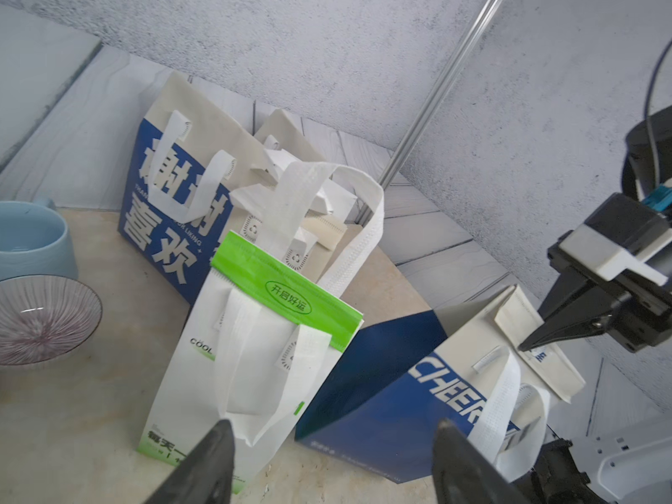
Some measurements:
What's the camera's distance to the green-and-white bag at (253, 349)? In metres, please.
~0.204 m
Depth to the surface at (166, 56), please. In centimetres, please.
~43.9 cm
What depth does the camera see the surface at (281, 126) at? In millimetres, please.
~521 mm
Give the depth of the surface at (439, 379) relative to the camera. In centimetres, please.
~24.4 cm
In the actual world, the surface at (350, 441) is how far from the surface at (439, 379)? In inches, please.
~5.1 in
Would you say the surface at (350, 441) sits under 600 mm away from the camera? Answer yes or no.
yes
